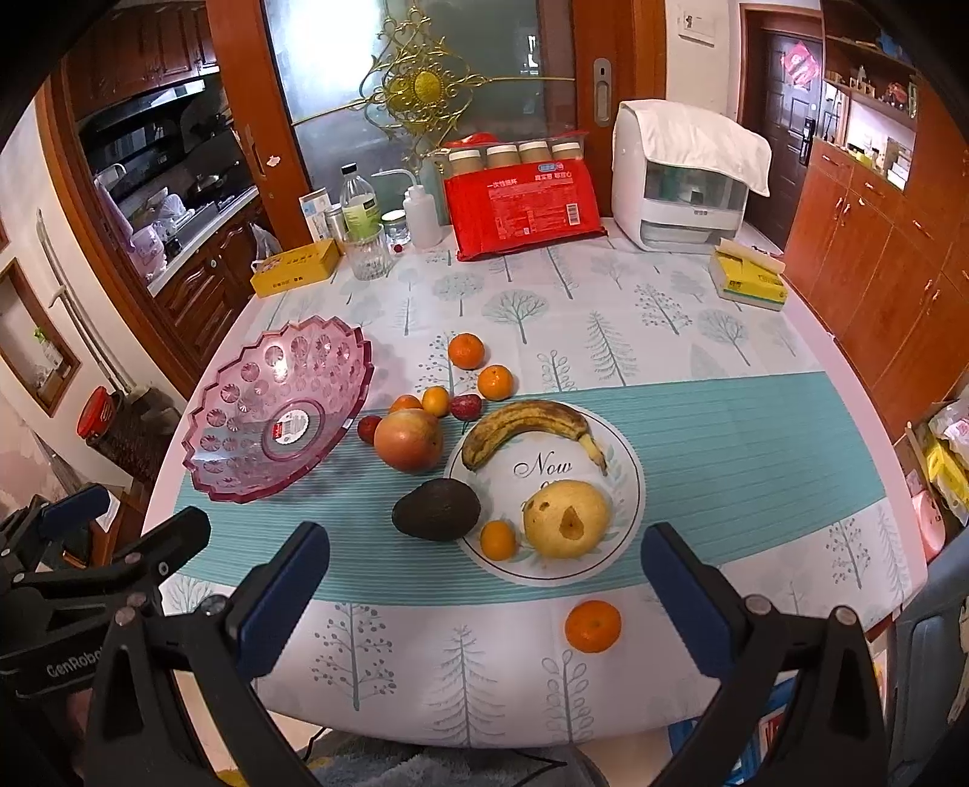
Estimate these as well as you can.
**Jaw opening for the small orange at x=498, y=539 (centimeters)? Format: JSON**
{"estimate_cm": 3.1}

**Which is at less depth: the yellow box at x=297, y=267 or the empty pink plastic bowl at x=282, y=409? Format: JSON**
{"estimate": "empty pink plastic bowl"}

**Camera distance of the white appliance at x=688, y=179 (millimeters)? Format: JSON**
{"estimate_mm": 481}

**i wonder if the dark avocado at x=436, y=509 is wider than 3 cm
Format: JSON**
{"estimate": true}

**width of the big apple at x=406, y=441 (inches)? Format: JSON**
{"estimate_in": 2.7}

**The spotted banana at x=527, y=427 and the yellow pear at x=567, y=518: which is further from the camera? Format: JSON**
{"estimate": "spotted banana"}

